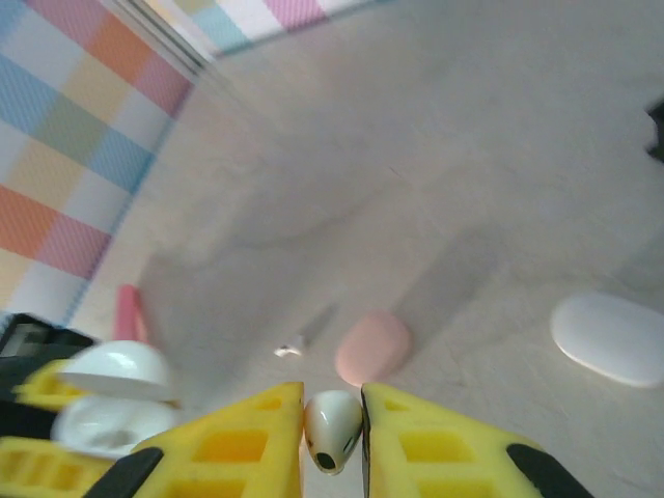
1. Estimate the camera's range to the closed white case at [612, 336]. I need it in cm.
Close to 21.2cm.
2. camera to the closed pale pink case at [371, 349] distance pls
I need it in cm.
Its depth is about 29.3cm.
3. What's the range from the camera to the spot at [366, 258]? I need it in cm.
About 36.1cm.
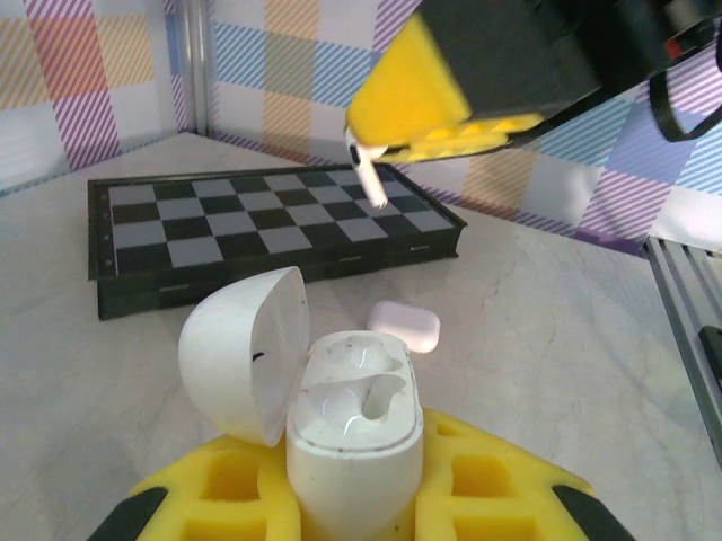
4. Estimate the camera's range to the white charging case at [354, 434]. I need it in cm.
Close to 5.9cm.
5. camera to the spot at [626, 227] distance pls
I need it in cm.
Its depth is about 61.9cm.
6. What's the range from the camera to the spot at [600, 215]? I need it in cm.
About 62.5cm.
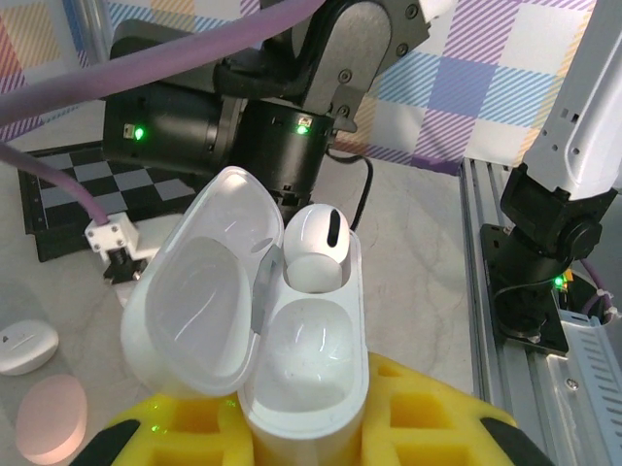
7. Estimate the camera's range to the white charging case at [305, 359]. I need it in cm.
Close to 6.7cm.
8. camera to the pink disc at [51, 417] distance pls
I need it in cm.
Its depth is about 26.8cm.
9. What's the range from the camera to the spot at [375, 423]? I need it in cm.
About 5.9cm.
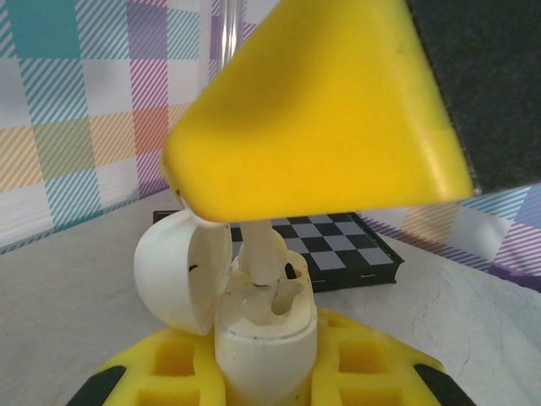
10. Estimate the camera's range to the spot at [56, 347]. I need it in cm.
Close to 34.7cm.
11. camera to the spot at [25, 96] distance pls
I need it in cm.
Its depth is about 45.3cm.
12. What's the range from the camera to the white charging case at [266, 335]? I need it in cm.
About 5.6cm.
